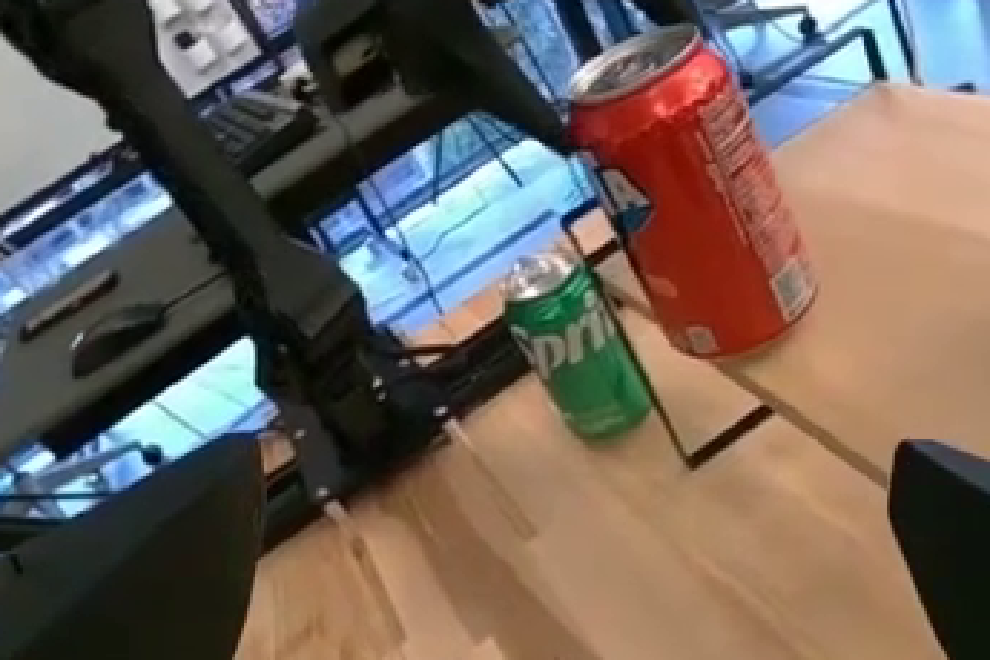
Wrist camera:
Operator: What's the distance between the gripper's fingertips and the red can located at <664, 136>? Give it in centimetres.
Robot: Around 23.8 cm.
